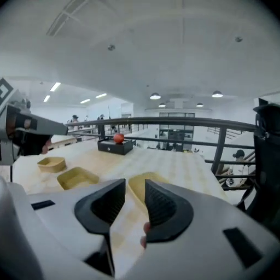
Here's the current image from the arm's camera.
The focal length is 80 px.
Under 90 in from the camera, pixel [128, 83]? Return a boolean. False
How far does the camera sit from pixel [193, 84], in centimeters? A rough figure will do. Approx. 377 cm.
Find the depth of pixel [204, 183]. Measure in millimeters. Approx. 266 mm.
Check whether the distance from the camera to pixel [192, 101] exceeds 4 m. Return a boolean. True
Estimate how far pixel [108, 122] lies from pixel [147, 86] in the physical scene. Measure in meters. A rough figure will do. Approx. 4.68 m.
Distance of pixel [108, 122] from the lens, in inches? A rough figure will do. Approx. 40 in.
